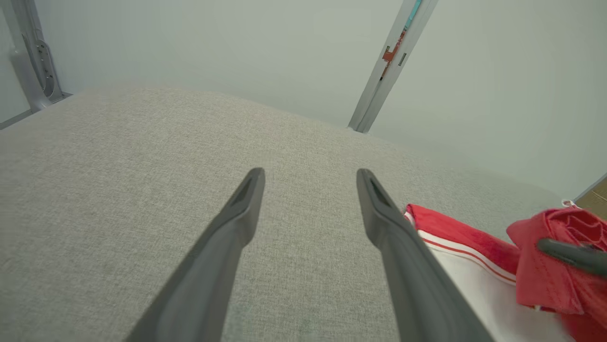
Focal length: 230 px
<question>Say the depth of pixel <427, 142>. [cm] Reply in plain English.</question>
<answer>From the viewpoint of this photo, pixel <427, 142> is 78.8 centimeters away.</answer>
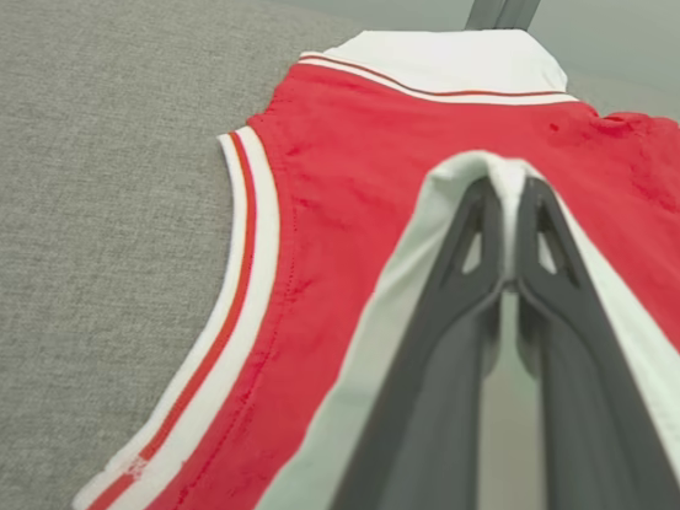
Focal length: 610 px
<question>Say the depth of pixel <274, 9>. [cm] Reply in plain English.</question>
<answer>From the viewpoint of this photo, pixel <274, 9> is 37.0 centimeters away.</answer>
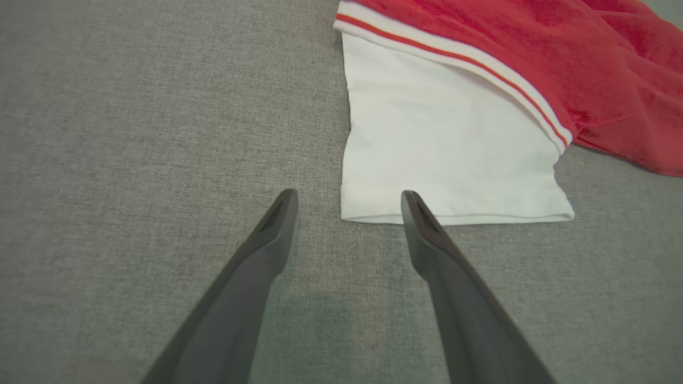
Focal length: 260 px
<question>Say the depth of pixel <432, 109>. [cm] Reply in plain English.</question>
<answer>From the viewpoint of this photo, pixel <432, 109> is 15.0 centimeters away.</answer>
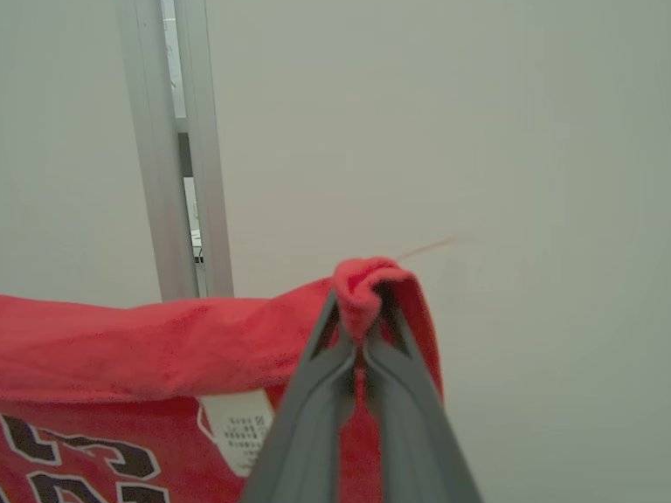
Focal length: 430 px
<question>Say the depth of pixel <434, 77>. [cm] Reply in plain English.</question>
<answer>From the viewpoint of this photo, pixel <434, 77> is 43.4 centimeters away.</answer>
